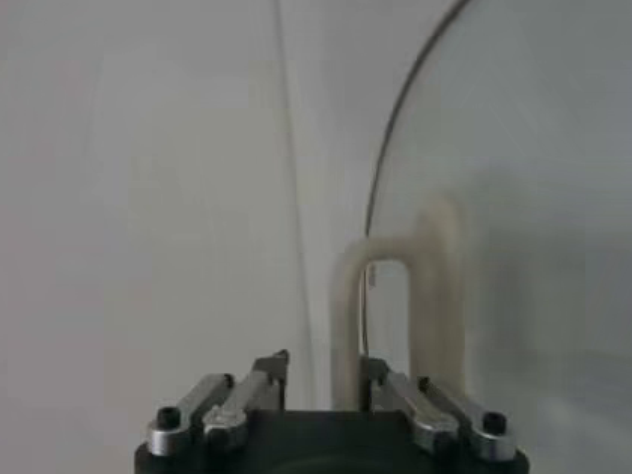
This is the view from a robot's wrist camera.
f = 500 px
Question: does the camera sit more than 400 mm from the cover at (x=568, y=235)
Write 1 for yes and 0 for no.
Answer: 0

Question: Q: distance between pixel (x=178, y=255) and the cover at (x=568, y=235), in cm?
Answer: 42.5 cm

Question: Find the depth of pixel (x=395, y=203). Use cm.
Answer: 31.9 cm

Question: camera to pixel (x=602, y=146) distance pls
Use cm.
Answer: 16.7 cm

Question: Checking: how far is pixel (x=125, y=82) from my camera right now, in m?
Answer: 0.514 m

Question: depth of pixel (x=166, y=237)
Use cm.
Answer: 53.0 cm

